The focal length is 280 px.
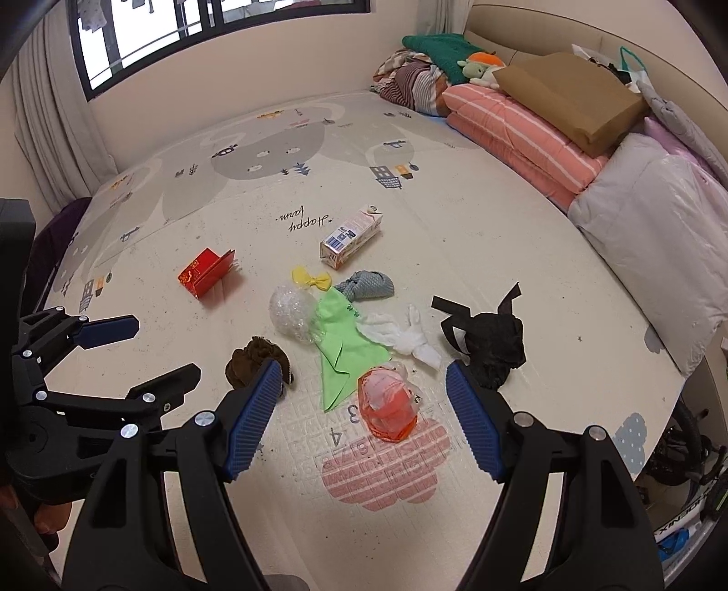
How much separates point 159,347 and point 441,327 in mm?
458

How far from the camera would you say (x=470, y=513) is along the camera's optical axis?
239 mm

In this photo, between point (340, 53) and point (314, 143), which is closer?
point (314, 143)

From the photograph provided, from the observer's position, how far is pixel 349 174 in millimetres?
612

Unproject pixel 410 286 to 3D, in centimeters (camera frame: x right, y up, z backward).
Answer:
(7.3, 0.9, -43.4)

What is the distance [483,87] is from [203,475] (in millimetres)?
1037

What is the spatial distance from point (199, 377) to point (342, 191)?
51.2cm

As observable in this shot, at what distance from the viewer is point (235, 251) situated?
0.49 metres

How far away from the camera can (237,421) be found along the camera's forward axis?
76 mm

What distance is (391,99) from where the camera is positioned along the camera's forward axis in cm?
101.8

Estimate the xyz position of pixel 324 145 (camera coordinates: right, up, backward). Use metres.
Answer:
(-0.113, 0.430, -0.737)

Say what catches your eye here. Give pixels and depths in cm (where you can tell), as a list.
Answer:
- brown parcel [573, 97]
- bicycle wheel [683, 454]
- window [181, 32]
- orange bag [387, 404]: 28.1 cm

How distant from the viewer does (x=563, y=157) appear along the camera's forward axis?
1.574 ft

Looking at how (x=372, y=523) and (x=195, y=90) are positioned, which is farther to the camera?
(x=195, y=90)

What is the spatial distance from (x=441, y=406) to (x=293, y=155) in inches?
28.35

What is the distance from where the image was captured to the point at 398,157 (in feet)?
2.19

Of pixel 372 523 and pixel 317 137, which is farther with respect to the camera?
pixel 317 137

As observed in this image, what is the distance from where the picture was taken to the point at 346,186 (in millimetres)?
585
